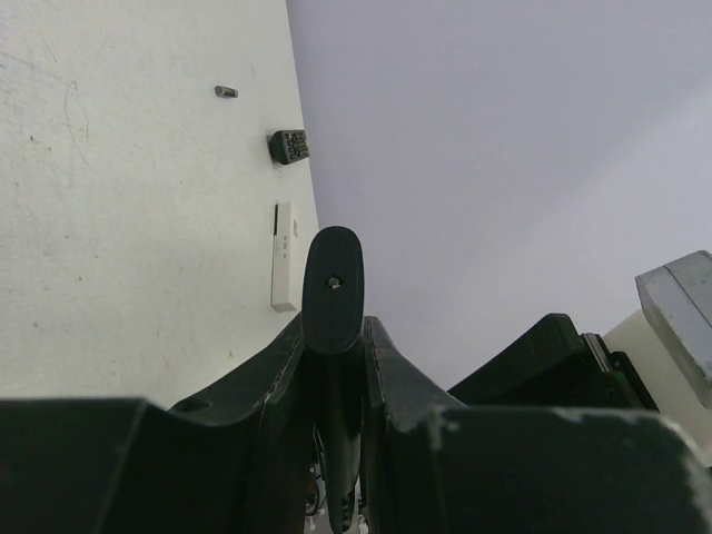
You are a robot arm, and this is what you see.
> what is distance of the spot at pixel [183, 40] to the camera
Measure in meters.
Close to 0.408 m.
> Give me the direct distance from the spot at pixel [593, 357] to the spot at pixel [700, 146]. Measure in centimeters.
It's about 77.9 cm.
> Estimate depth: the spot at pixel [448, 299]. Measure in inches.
Looks like 32.6 in.
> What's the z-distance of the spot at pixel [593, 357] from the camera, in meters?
Close to 0.191 m.
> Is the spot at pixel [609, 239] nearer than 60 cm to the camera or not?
No.
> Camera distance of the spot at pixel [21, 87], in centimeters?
23.1 cm.
